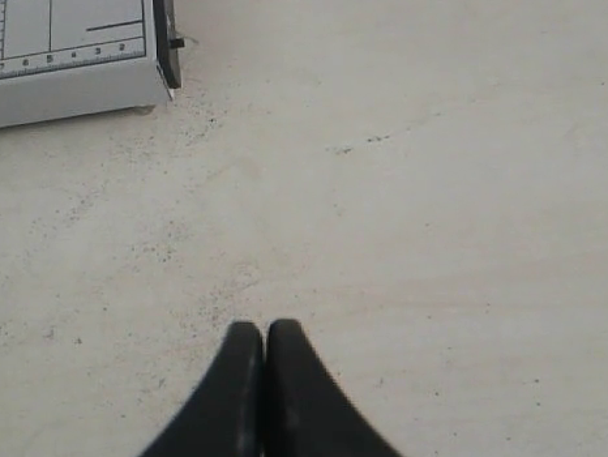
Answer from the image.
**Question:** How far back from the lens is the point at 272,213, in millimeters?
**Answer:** 270 mm

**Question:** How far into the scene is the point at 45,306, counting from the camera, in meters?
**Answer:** 0.261 m

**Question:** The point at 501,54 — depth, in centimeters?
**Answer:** 29.0 cm

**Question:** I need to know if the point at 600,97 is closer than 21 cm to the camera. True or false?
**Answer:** False

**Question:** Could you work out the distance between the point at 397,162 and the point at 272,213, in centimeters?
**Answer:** 5.7 cm

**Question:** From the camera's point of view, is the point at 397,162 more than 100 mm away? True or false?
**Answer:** True

